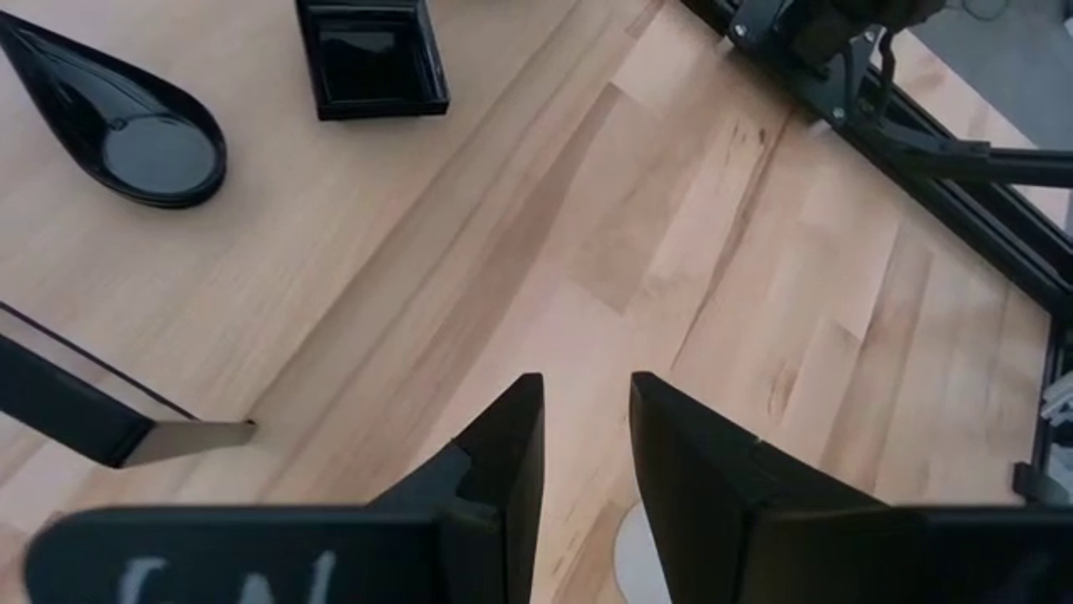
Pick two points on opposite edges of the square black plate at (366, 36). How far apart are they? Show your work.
True size ≈ 6.1 cm
Edges: (308, 60), (437, 53)
Size in pixels = sqrt((437 - 308)^2 + (60 - 53)^2) = 129 px
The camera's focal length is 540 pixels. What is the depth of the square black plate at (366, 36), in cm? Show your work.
Distance from the camera = focal length * true size / size in pixels = 540 * 6.1 / 129 = 25.5 cm
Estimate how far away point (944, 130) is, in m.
0.501
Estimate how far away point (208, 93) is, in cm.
25.2
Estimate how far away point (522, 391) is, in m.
0.096
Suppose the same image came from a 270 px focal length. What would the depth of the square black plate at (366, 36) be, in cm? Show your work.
Distance from the camera = focal length * true size / size in pixels = 270 * 6.1 / 129 = 12.8 cm
